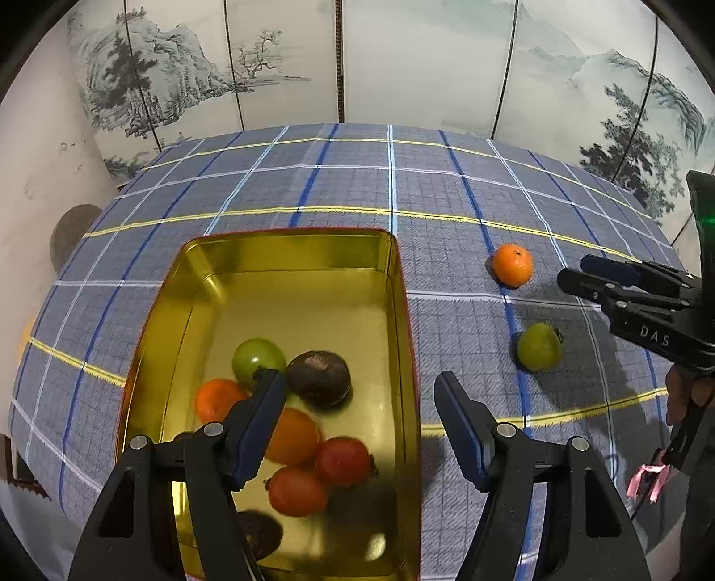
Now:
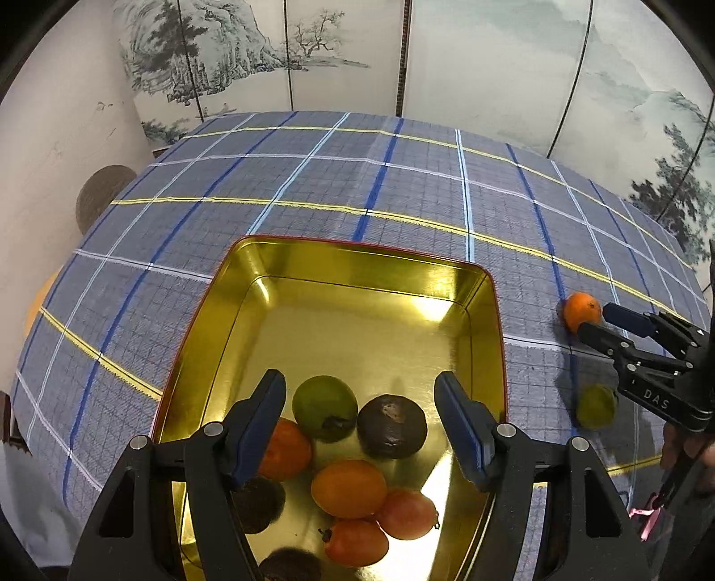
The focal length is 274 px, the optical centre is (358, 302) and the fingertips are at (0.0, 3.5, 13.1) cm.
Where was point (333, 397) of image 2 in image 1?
[261, 352]
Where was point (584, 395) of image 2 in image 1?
[524, 339]
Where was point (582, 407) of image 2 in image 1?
[524, 351]
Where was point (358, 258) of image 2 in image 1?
[286, 243]
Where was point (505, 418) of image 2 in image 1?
[414, 359]
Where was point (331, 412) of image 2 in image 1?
[260, 364]
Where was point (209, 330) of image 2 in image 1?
[166, 323]
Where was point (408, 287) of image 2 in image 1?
[333, 262]
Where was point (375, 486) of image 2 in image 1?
[308, 433]
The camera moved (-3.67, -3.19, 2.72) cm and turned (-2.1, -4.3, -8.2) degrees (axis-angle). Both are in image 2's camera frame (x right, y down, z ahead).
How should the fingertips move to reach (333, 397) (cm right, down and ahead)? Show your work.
Same point in image 1: (261, 352)
Lens distortion: small
Corrected for the turn = (261, 352) rotated by (2.1, 4.3, 8.2) degrees = (279, 328)
Shift in y = 328 - 397 = -69 px
Pixels from centre = 328 - 302 = 26 px
Depth = (focal length * move down - pixels from centre * move ahead) / shift = (274 * (-3.19) - 26 * 2.72) / (-69) = (-874.06 - 70.72) / (-69) = -944.78 / (-69) = 13.7 cm
Right of the camera ~ -1.3 cm
Down from the camera ~ 4.9 cm
Offset = (right, down, depth) - fingertips = (-1.3, 4.9, 13.7) - (0.0, 3.5, 13.1) = (-1.3, 1.4, 0.6) cm
If I closed now, would that point be between the fingertips? maybe
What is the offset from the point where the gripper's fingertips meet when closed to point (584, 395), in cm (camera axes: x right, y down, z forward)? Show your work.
Same point in image 1: (524, 339)
Lens distortion: too large to triangulate
Estimated depth ~ 15.8 cm
Right of the camera ~ 18.6 cm
Down from the camera ~ 7.6 cm
Offset = (right, down, depth) - fingertips = (18.6, 7.6, 15.8) - (0.0, 3.5, 13.1) = (18.6, 4.1, 2.7) cm
If I closed now, would that point be between the fingertips? no
